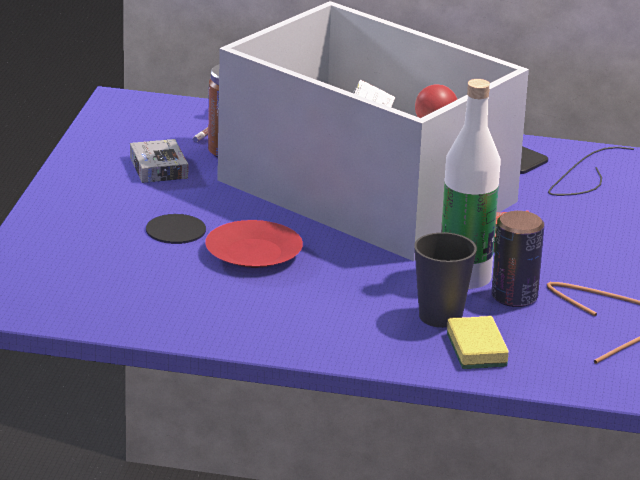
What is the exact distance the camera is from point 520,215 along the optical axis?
3213 millimetres

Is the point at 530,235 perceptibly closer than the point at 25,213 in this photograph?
Yes

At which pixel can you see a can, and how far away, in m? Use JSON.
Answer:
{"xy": [517, 258], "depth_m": 3.192}

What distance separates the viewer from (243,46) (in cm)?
347.3

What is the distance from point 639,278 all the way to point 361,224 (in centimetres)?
41.1

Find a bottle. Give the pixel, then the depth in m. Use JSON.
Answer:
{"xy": [473, 183], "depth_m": 3.196}

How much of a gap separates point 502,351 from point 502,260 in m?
0.176

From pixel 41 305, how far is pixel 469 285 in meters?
0.602

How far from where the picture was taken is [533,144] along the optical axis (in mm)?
3703

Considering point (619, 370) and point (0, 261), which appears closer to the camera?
point (619, 370)

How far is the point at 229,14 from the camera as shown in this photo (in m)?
3.962

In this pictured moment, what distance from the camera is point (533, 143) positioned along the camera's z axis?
3.706 metres

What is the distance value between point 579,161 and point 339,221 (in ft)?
1.502

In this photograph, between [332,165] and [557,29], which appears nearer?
[332,165]

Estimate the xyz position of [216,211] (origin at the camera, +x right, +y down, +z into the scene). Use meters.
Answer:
(-0.155, -0.043, 3.458)

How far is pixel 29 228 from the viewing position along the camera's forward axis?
3.389m

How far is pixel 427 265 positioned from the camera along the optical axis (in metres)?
3.125

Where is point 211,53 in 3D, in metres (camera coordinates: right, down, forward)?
(-0.188, -0.323, 4.002)

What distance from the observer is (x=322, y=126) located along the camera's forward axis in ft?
11.042
